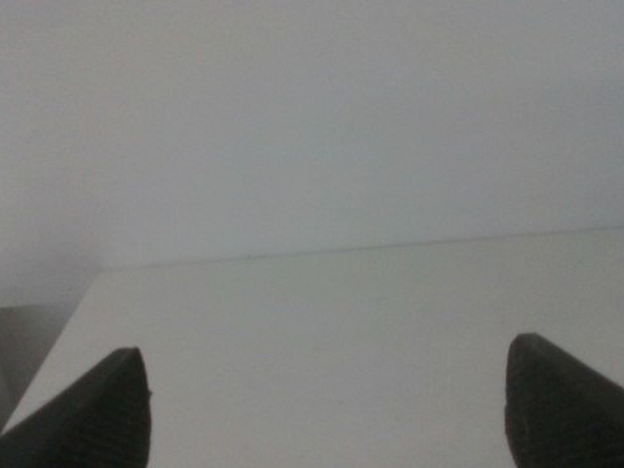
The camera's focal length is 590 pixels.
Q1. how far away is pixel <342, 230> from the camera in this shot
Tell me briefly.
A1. Around 25.8 in.

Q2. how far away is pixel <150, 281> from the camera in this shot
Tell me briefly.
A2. Around 24.8 in.

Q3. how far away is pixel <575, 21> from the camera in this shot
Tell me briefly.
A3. Around 23.3 in.

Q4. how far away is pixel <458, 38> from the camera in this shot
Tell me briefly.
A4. Around 23.1 in.

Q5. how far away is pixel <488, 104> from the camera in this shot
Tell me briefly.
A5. Around 24.2 in.

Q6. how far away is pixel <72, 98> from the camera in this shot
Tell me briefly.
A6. Around 23.0 in.

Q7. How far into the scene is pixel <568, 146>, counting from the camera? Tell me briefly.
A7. Maybe 25.2 in.

